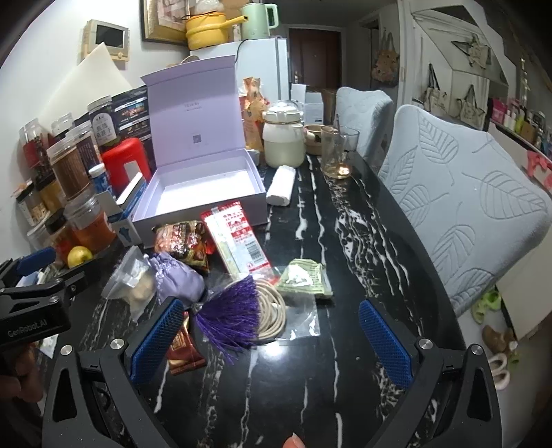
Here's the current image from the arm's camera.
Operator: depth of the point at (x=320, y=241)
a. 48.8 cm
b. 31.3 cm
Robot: b. 31.3 cm
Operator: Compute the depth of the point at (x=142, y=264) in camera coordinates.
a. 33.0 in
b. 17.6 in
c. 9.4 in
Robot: c. 9.4 in
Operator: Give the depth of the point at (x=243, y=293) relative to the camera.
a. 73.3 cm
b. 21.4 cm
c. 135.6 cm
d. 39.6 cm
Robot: b. 21.4 cm
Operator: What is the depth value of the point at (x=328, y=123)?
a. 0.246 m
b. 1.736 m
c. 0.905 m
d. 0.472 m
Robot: c. 0.905 m
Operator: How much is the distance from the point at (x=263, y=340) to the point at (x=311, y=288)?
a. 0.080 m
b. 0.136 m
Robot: a. 0.080 m
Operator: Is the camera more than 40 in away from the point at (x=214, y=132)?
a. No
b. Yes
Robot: a. No
